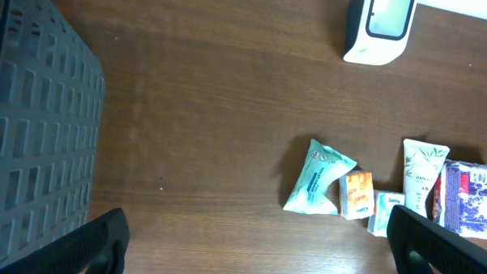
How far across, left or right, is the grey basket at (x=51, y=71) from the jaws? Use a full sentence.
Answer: The off-center distance of the grey basket at (x=51, y=71) from the gripper centerline is 17.7 cm left.
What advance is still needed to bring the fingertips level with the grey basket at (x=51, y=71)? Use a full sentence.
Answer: The forward offset of the grey basket at (x=51, y=71) from the gripper's fingertips along the approach axis is 14.8 cm.
